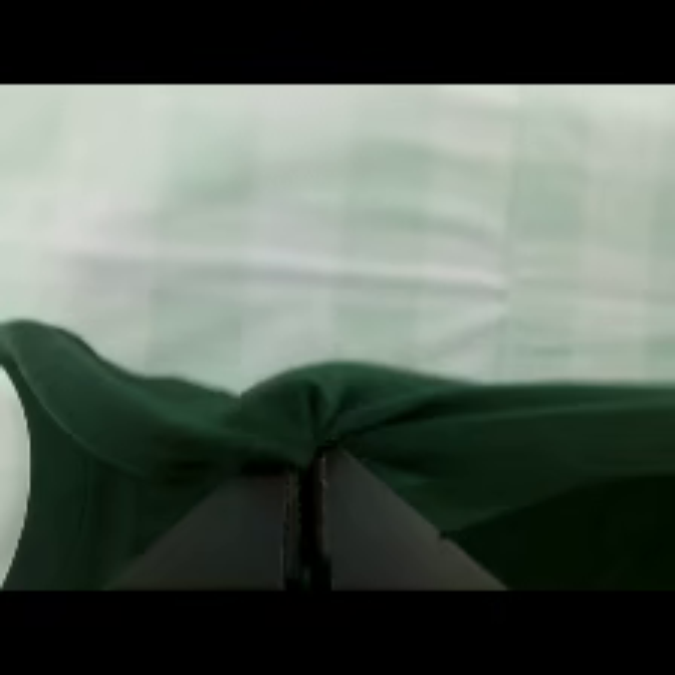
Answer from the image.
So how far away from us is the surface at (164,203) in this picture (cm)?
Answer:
27.7
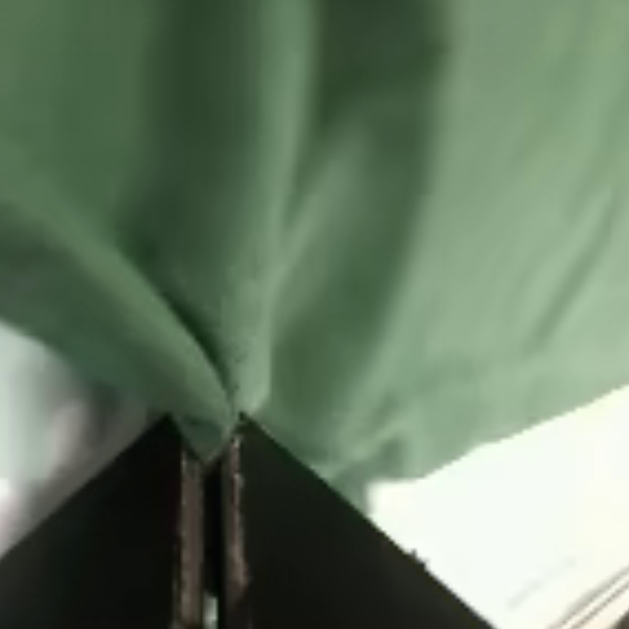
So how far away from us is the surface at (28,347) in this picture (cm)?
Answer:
18.7
